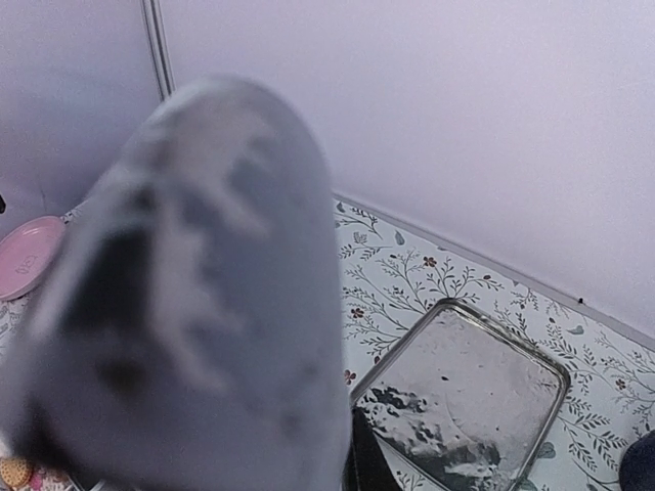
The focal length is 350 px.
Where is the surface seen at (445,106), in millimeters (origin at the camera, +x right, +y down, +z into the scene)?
(140, -164, 381)

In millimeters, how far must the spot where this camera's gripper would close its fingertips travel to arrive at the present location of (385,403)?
241

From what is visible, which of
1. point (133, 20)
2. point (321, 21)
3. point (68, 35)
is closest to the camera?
point (321, 21)

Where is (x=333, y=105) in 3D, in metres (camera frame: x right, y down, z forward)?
(0.006, -0.200, 0.481)

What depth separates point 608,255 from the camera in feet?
1.111

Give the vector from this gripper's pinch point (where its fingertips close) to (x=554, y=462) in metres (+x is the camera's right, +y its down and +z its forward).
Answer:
(0.215, 0.158, 0.147)

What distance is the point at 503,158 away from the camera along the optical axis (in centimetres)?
37.2

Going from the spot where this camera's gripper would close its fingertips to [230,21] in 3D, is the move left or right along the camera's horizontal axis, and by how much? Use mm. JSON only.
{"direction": "left", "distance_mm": 166}

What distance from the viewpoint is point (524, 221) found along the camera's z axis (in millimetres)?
398

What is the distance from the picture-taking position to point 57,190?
1.904 ft

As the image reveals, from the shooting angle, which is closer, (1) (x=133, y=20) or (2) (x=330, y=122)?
(2) (x=330, y=122)

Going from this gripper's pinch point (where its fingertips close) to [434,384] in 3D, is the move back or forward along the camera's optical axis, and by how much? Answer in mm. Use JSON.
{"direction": "forward", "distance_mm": 224}

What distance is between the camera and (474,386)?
311mm

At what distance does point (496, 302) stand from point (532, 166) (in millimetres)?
169

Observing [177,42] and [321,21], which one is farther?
[177,42]

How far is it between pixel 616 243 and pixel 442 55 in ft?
1.010

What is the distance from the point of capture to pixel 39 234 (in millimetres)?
493

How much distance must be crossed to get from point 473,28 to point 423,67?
0.264 feet

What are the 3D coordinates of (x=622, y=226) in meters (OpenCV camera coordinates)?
(0.345, -0.020, 0.309)

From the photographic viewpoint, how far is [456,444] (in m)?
0.270

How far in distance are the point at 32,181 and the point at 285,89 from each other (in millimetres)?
544

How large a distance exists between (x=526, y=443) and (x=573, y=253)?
244mm

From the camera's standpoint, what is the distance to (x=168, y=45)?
61.7 cm

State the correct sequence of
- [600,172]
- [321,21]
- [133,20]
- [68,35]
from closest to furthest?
[600,172]
[321,21]
[68,35]
[133,20]

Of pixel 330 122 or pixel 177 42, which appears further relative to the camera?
pixel 177 42

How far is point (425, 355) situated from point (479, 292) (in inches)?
4.76

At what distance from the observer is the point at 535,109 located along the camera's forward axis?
315 mm
